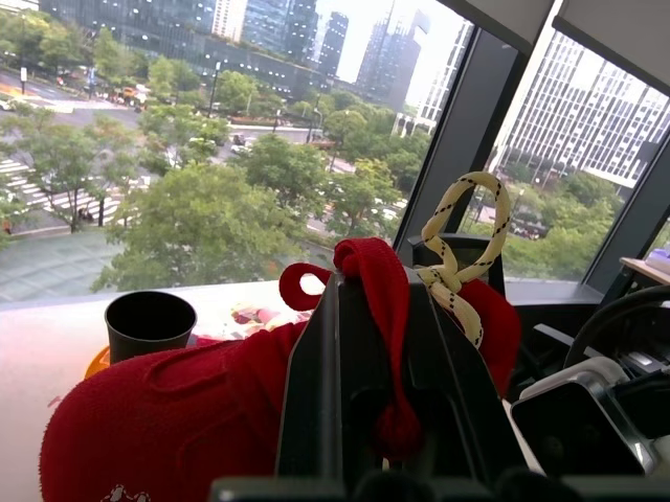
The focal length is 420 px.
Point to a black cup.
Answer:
(150, 325)

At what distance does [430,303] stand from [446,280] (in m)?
0.029

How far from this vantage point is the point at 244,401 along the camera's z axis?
0.284 ft

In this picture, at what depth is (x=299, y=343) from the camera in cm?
7.7

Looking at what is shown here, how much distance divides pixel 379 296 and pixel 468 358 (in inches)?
0.72

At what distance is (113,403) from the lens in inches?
3.74

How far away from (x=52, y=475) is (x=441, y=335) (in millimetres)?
88

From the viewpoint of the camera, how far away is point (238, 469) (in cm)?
8.7

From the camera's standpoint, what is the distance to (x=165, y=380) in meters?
0.098

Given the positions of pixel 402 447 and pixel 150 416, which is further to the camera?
pixel 150 416

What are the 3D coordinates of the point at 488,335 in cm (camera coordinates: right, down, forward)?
(3.7, 2.0, 10.0)

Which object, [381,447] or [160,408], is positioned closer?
[381,447]

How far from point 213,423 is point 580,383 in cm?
16.5

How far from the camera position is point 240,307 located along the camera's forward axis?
2.671 ft

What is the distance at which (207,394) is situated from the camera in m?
0.091

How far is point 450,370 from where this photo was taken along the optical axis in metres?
0.063

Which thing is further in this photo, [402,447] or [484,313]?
[484,313]

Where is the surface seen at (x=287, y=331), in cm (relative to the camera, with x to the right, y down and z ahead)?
(-1.1, 1.7, 9.1)
